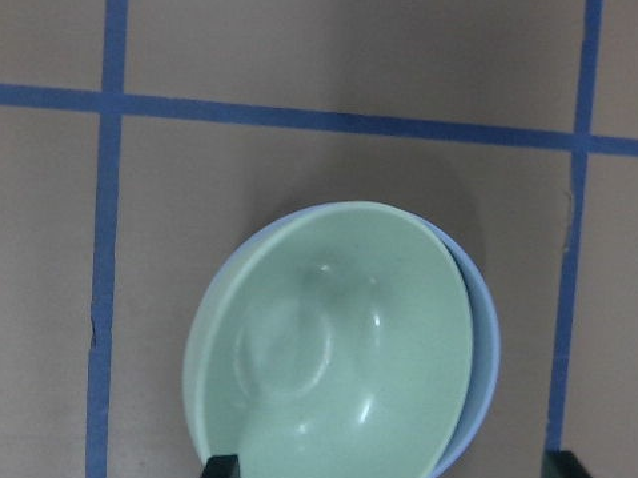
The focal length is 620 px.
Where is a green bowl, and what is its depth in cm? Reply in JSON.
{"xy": [326, 362], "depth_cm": 31.3}
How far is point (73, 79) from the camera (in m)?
0.29
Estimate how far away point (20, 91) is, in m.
0.29
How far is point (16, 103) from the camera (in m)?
0.29
